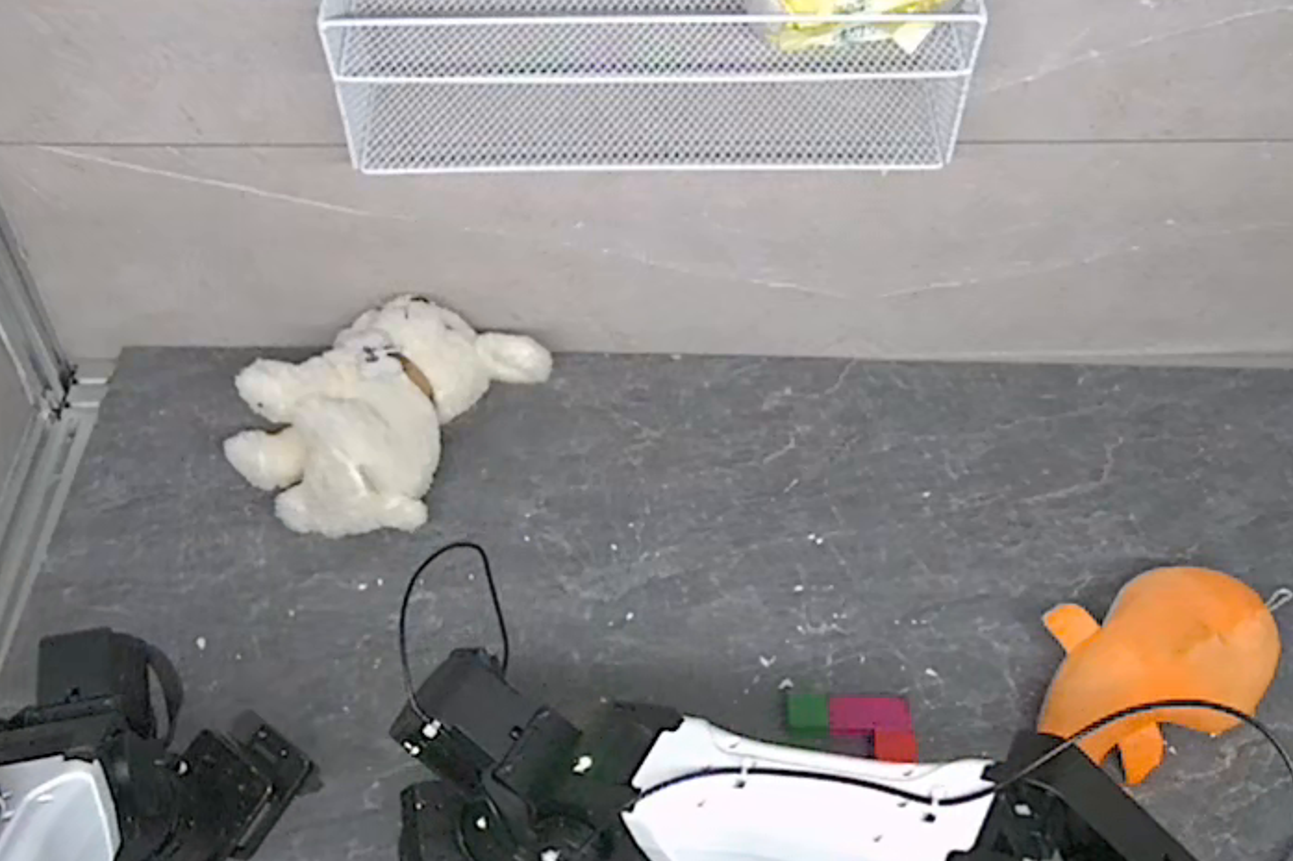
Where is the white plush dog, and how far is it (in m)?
(347, 439), 1.046 m
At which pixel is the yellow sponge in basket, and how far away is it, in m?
(832, 2), 0.864 m
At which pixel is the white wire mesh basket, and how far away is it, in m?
(582, 65), 0.902 m
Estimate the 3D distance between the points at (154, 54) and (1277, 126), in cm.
88.5
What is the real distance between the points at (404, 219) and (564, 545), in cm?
31.2
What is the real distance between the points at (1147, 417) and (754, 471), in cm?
36.0
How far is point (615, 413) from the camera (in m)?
1.203
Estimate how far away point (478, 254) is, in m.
1.180
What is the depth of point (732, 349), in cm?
124.9
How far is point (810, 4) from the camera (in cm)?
87.0
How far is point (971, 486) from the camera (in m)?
1.153
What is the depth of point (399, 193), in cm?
113.1
